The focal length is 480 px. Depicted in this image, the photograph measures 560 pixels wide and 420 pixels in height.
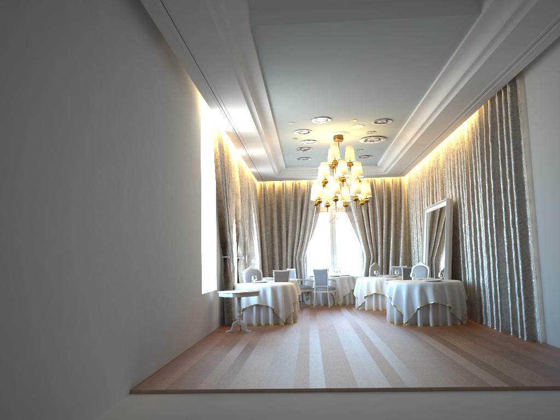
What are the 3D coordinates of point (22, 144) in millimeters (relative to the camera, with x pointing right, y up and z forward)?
(-1739, 442, 3277)

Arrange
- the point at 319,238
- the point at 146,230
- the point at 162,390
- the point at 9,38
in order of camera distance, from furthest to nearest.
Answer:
the point at 319,238, the point at 146,230, the point at 162,390, the point at 9,38

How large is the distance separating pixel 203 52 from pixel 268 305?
5.56 meters

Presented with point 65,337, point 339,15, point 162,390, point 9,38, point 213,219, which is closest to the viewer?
point 9,38

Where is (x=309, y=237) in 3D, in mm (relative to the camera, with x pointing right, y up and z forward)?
(992, -919, 16146)

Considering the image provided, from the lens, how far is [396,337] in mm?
8120

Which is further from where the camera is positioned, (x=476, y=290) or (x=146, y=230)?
(x=476, y=290)

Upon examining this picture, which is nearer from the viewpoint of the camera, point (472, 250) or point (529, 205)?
point (529, 205)

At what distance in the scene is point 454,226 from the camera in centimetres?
1121

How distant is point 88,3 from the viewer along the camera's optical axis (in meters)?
4.35

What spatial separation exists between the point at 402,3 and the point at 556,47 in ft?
7.62

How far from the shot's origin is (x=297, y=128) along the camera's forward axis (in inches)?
436

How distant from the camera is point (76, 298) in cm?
396

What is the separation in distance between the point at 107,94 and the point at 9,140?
1.72 meters

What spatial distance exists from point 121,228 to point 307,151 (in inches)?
352

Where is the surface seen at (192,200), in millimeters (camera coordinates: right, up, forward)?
(-1455, 159, 8040)

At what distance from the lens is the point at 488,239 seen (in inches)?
359

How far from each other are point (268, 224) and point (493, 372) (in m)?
11.6

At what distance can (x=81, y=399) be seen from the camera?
4.00 m

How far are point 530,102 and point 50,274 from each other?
7096mm

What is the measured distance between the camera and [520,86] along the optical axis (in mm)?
7801

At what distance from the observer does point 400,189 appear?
53.8ft

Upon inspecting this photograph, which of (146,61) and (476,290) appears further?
(476,290)
